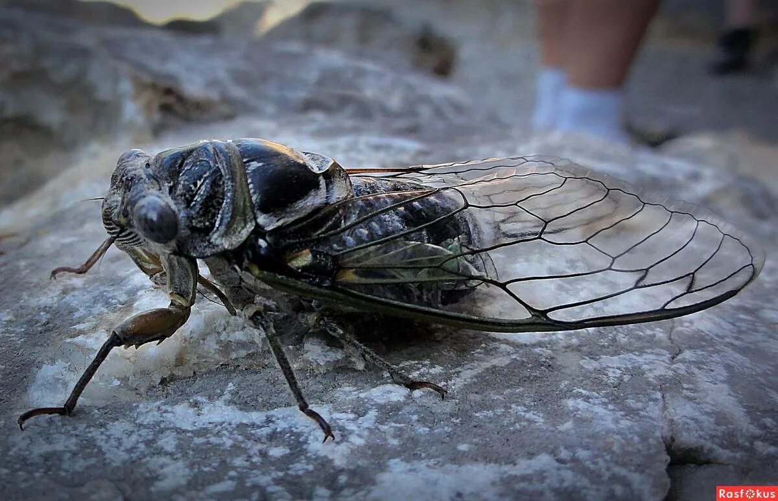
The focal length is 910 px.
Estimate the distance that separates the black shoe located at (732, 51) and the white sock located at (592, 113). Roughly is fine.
0.8 m.
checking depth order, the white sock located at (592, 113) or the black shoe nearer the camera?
The white sock.
